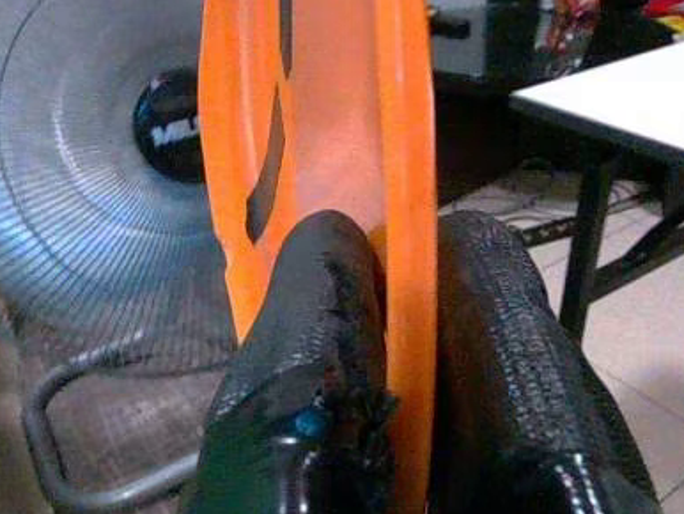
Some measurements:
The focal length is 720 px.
From where this photo was taken, how far away is the spot at <31, 144>?
About 51.9 cm.

Assess if the spot at <107, 488> is at a larger distance from the camera than the spot at <4, 55>.
Yes.

Estimate depth: the spot at <64, 240>.
About 53.7 cm.

